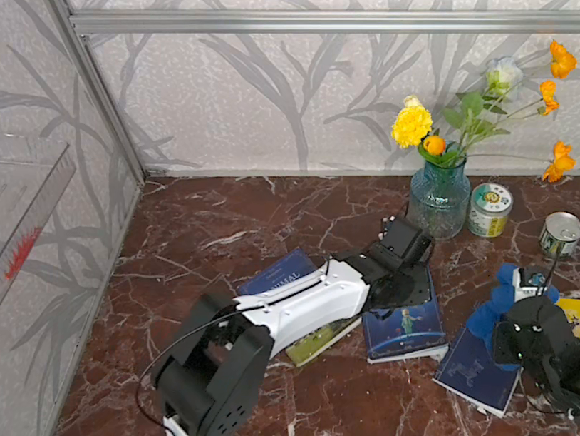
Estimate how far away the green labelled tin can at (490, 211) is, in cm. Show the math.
Actual size ≈ 11.9 cm
Edge pixels: (486, 239), (494, 183)
Apparent size = √((494 - 486)² + (239 - 183)²) = 57 px
Focal length ≈ 520 px
Depth = focal length × actual size / apparent size = 520 × 11.9 / 57 = 108.6 cm
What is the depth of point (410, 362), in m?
0.94
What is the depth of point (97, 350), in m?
0.96
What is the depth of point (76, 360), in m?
0.98
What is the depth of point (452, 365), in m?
0.92
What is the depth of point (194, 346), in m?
0.51
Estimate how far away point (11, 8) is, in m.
0.84
